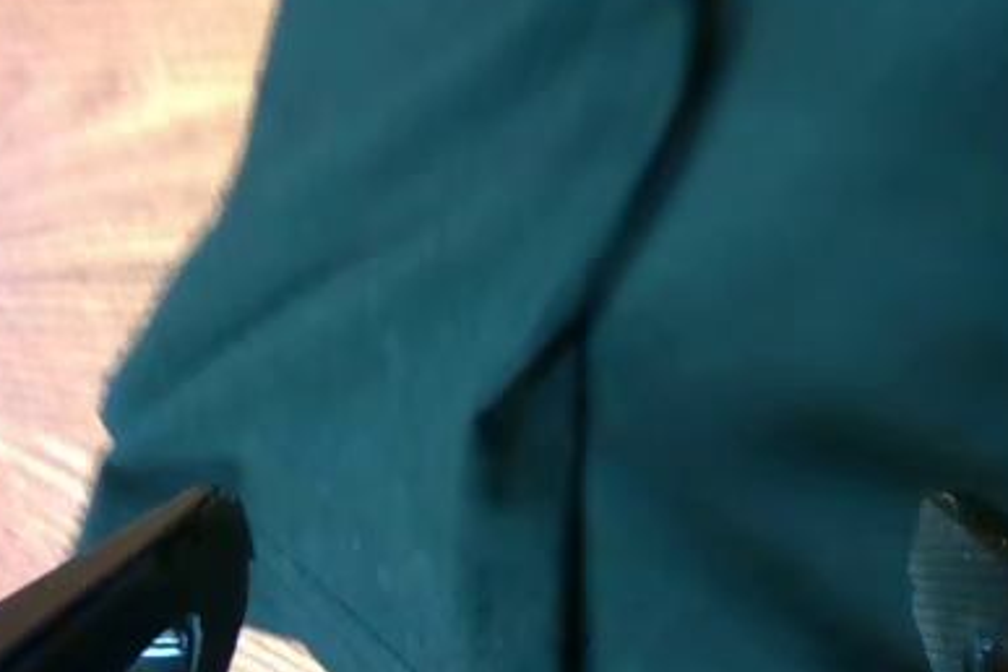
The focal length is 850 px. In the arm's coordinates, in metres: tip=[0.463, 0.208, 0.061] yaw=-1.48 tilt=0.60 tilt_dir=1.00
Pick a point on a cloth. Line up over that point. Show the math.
Cloth: at (826, 183)
Where the gripper would land: (753, 392)
Gap right in the image ≈ 0.012 m
Gap up in the image ≈ 0.038 m
Image right, in the arm's axes = (cos(yaw), sin(yaw)) = (cos(-1.48), sin(-1.48)) = (0.091, -0.996)
Image up, in the arm's axes = (-sin(yaw), cos(yaw)) = (0.996, 0.091)
Move = gap right × image right + gap up × image up = 0.012 × (0.091, -0.996) + 0.038 × (0.996, 0.091) = (0.039, -0.008) m
Goal = tip + move = (0.463, 0.208) + (0.039, -0.008) = (0.502, 0.200) m
Length of the move = √(0.039² + (-0.008)²) = 0.040 m
Lined up to begin with (within 0.02 m)? 0.040 ≥ 0.02, so no
